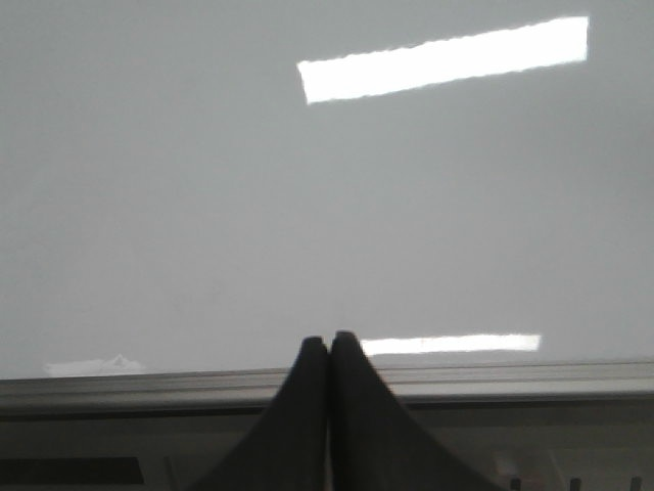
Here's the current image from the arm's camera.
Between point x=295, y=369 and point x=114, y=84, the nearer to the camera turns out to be point x=295, y=369.
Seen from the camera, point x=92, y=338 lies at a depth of 33 cm.
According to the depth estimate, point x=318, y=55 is 34 cm from the camera.
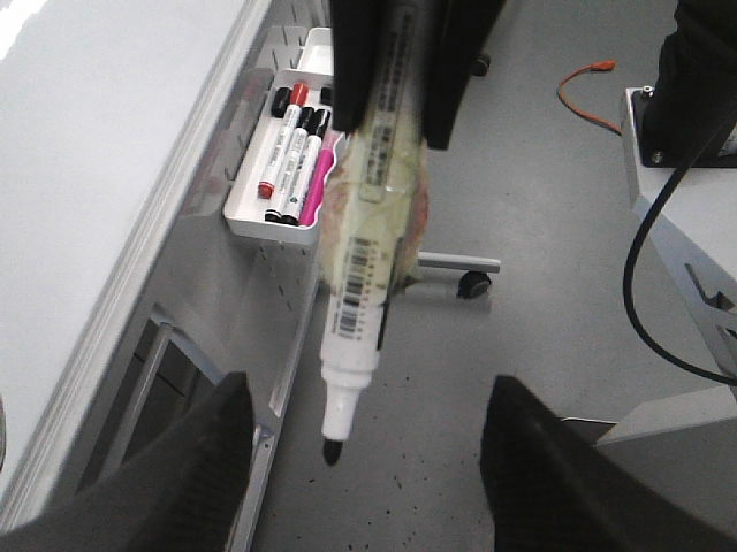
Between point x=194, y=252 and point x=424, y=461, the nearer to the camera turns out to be point x=194, y=252.
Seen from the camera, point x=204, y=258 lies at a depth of 46 cm.
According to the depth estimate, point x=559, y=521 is 8 cm from the camera.
